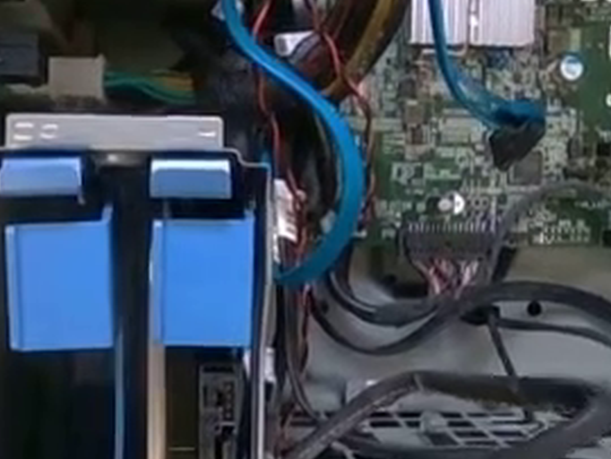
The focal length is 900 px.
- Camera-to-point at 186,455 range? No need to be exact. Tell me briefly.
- Estimated at 19 centimetres.
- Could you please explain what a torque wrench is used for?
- A torque wrench is used to tighten bolts or nuts to a specific torque.
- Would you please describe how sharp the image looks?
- The image is somewhat soft and blurry, so fine details are hard to make out.
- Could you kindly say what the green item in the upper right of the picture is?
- A circuit board
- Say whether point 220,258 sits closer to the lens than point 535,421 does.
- Yes
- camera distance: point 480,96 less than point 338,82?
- No
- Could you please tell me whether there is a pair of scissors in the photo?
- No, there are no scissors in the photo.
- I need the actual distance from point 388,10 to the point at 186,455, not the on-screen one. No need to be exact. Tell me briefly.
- They're about 14 centimetres apart.
